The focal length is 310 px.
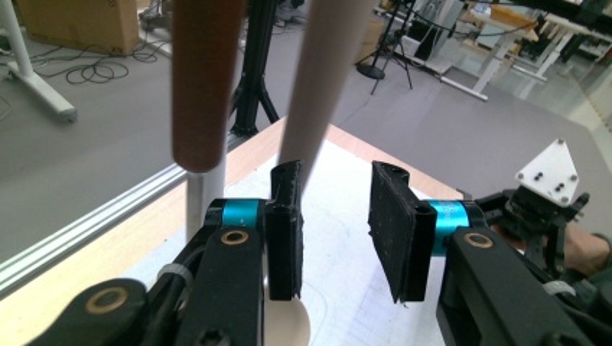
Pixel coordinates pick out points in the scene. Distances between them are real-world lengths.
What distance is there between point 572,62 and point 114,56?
21.530 feet

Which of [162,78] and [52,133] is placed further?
[162,78]

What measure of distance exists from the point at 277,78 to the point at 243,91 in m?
0.903

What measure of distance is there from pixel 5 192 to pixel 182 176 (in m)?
0.582

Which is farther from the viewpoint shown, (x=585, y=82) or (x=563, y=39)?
(x=585, y=82)

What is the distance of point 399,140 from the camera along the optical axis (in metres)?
2.112

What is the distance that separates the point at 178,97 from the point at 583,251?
549mm

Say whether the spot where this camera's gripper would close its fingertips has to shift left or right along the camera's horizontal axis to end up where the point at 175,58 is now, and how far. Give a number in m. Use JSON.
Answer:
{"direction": "left", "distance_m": 0.045}

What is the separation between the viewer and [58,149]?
4.212ft

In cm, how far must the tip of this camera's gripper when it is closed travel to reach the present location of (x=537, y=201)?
36.5

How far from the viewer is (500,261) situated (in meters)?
0.061

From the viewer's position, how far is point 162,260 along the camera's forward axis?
39.5cm

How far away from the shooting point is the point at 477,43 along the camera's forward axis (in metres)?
4.466

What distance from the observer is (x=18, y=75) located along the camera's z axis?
1495 millimetres

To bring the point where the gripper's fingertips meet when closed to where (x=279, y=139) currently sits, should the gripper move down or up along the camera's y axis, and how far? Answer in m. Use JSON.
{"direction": "up", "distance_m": 0.079}

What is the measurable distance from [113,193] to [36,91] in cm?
72.2

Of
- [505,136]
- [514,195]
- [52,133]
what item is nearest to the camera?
[514,195]

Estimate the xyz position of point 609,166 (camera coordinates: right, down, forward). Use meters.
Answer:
(2.706, -0.057, 2.777)

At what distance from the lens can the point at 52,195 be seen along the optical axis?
3.674 feet

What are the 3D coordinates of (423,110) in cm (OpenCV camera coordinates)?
(98.2, -52.4, 261.7)

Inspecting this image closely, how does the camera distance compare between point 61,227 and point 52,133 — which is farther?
point 52,133

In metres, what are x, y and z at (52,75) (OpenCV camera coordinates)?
(-1.343, -0.516, 1.647)

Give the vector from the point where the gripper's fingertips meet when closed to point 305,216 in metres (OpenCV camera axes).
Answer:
(-0.011, 0.065, 0.399)

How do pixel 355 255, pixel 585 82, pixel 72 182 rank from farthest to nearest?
pixel 585 82
pixel 72 182
pixel 355 255

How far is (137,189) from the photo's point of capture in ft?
4.043

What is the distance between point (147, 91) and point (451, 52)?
3873 millimetres

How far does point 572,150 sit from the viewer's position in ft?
9.270
